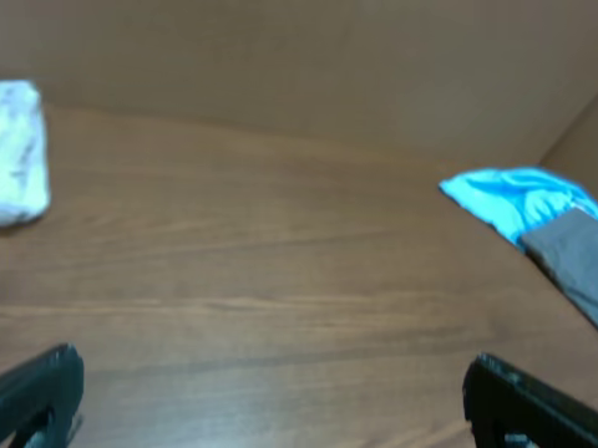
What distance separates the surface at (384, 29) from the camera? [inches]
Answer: 26.0 inches
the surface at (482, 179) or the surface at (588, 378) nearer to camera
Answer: the surface at (588, 378)
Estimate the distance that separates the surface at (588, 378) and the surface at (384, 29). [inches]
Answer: 22.9 inches
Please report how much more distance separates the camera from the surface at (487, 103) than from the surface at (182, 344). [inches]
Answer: 18.5 inches
